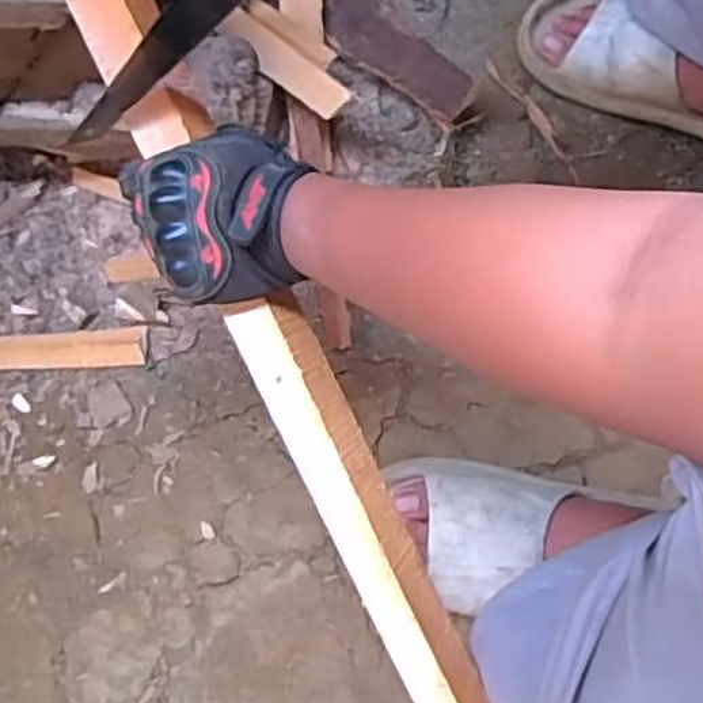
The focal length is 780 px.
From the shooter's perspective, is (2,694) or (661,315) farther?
(2,694)

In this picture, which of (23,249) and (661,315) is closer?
(661,315)

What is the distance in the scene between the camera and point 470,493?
649 mm

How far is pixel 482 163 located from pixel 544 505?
32.2cm

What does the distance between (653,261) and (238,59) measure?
0.53 metres

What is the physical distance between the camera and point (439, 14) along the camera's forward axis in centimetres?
75.0

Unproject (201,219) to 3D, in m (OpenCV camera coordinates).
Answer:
(-0.088, -0.080, 0.470)

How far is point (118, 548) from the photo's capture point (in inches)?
29.33

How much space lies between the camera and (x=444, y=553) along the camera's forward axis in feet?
2.14

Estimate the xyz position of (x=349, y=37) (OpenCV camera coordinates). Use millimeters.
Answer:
(-1, -302, 724)

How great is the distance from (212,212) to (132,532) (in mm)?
384

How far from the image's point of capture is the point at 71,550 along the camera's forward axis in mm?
751

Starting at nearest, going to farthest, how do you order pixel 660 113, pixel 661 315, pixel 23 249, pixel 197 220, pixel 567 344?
pixel 661 315 → pixel 567 344 → pixel 197 220 → pixel 660 113 → pixel 23 249

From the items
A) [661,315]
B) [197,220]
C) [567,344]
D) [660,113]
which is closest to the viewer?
[661,315]

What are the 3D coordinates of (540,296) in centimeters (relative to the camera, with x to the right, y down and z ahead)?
(6.9, -2.0, 27.7)

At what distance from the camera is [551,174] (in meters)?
0.73

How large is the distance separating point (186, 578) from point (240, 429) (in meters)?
0.14

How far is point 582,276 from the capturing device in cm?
27.1

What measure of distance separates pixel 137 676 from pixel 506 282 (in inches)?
23.15

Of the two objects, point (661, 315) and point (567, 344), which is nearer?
point (661, 315)

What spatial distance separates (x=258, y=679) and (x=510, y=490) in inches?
10.92

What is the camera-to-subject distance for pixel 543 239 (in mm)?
290

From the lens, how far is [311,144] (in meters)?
0.71
